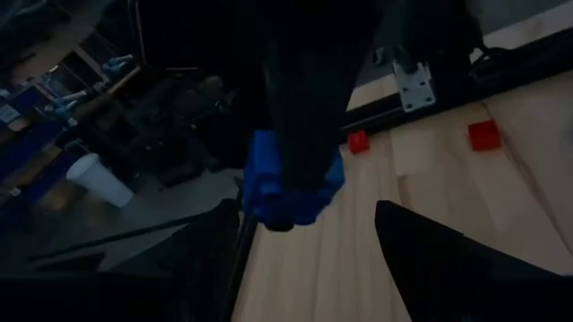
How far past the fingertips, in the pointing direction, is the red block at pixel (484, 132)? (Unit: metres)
Looks like 0.269 m.

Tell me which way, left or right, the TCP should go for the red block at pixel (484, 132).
That's right.

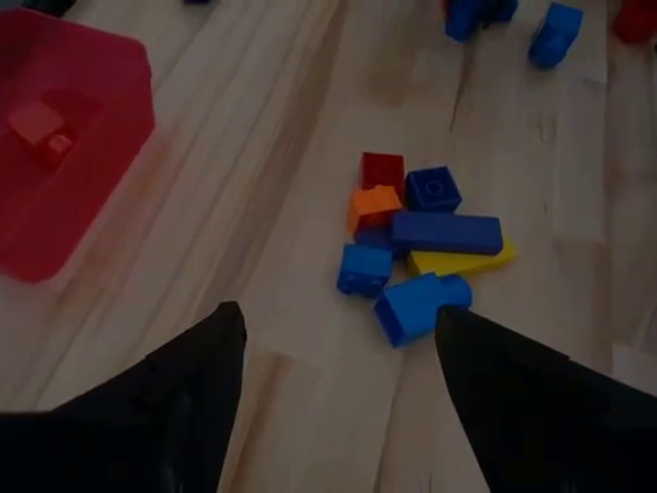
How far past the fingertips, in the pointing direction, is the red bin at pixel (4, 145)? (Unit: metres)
Looks like 0.261 m.

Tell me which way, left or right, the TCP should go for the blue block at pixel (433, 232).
That's right.

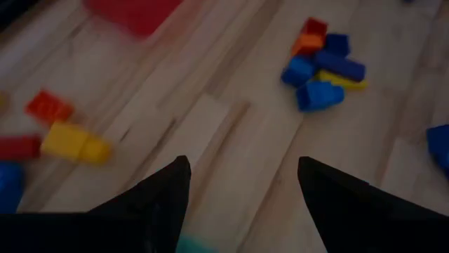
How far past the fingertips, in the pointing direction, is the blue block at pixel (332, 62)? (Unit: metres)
Looks like 0.240 m.

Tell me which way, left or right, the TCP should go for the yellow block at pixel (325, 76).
That's right.

